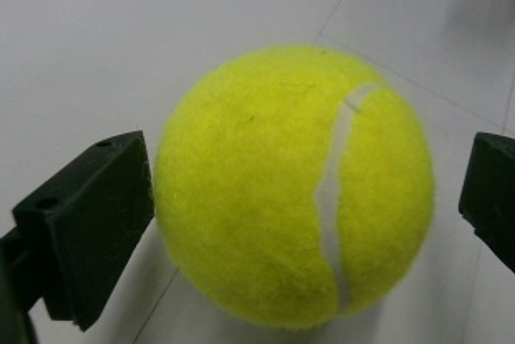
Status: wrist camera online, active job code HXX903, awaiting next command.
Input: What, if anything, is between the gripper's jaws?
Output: A fuzzy yellow tennis ball is between the jaws, with the left one right up against it.
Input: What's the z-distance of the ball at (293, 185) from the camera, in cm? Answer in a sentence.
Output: The ball at (293, 185) is at a depth of 6.0 cm.
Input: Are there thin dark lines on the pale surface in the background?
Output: Yes, there are.
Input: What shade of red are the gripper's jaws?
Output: They're black, not red.
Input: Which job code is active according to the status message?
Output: The active job code is HXX903.
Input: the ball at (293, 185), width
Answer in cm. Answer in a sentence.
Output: To fit around the ball at (293, 185), the fingers should spread 5.6 cm.
